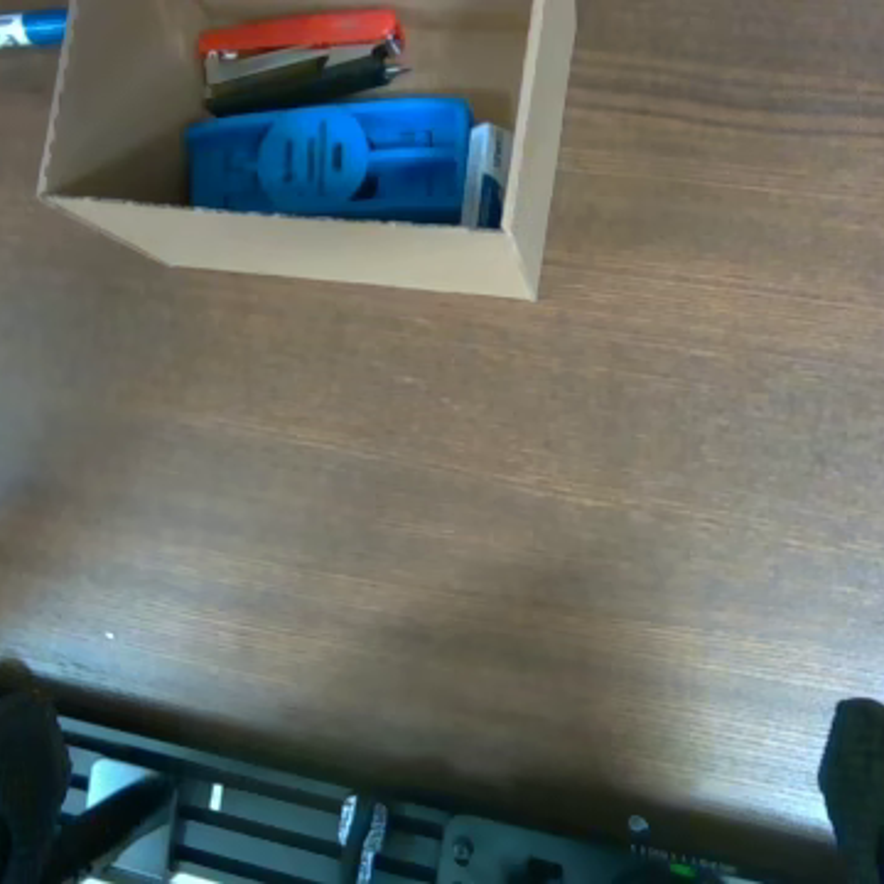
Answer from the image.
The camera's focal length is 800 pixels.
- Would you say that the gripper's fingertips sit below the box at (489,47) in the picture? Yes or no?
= Yes
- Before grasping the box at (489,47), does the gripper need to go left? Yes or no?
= No
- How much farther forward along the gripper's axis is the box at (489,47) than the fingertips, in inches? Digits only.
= 14.1
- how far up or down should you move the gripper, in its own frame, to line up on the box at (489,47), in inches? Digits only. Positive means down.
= -3.3
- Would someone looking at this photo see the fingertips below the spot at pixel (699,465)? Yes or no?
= Yes
